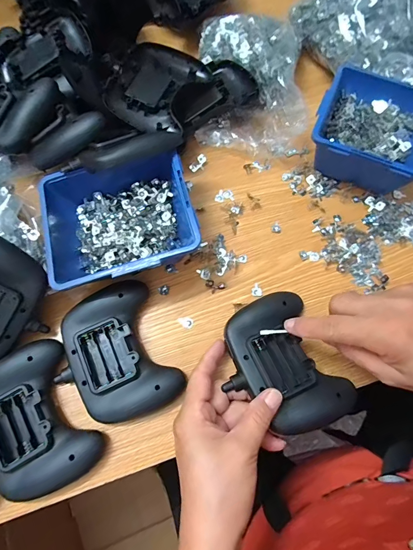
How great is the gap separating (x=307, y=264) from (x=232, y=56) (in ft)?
0.866

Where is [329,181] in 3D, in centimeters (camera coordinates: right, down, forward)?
(14.1, -10.8, 38.5)

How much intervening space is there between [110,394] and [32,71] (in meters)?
0.355

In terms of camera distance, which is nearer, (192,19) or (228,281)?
(228,281)

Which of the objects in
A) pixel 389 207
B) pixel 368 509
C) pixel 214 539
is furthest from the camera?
pixel 389 207

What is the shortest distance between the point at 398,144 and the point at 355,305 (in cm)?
23.8

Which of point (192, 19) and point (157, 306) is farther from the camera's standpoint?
point (192, 19)

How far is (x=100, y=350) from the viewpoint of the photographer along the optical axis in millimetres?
309

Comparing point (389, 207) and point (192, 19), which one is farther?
point (192, 19)

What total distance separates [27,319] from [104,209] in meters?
0.131

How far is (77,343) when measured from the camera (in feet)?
0.998

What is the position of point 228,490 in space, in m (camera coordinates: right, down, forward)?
(0.015, 0.145, 0.226)

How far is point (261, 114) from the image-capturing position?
390mm

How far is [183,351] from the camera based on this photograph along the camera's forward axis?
31.9 centimetres

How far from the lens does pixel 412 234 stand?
0.365 m

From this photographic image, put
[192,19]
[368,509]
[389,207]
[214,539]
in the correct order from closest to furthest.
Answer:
[214,539] → [368,509] → [389,207] → [192,19]

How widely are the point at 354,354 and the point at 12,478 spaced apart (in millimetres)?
291

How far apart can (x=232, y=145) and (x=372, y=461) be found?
402 millimetres

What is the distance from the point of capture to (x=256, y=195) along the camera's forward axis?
14.93 inches

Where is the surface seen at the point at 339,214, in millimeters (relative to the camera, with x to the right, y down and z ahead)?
(148, -67, 372)

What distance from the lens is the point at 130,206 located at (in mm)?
347

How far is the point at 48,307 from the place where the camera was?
1.060 ft

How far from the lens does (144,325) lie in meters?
0.329
